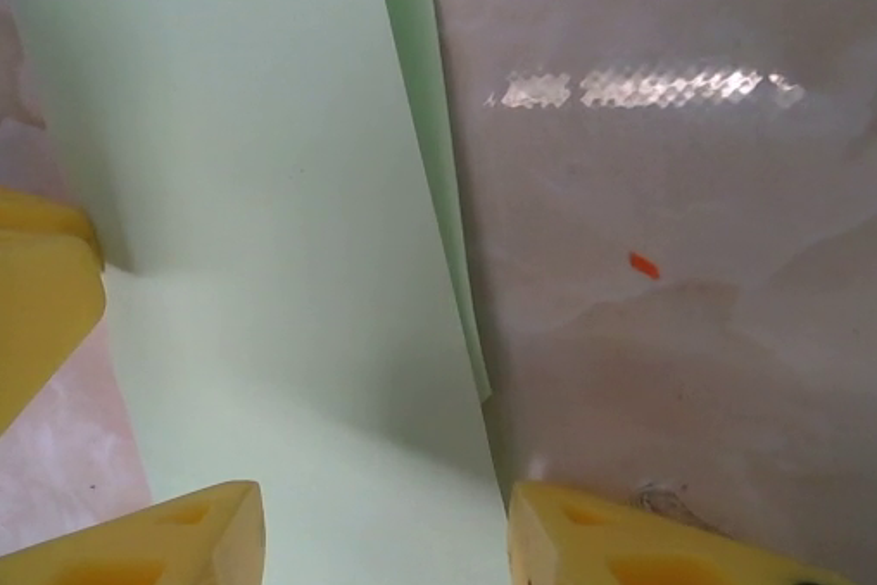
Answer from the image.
What's the along-axis gap between the gripper tips and the paper near x=201, y=9 (centimeters)?
4.9
Find the gripper displacement, left-right and up-down in the camera view, that aligns it with the paper near x=201, y=9. In centimeters, please. Positive means right and down.
(-3.0, -6.1)
